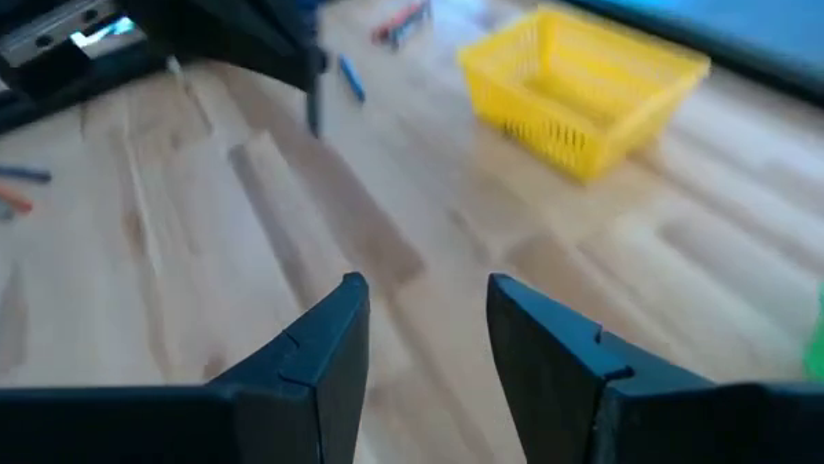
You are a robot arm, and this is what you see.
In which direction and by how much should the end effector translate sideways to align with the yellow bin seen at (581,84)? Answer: Right by 0.156 m
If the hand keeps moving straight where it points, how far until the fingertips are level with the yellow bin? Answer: 0.316 m
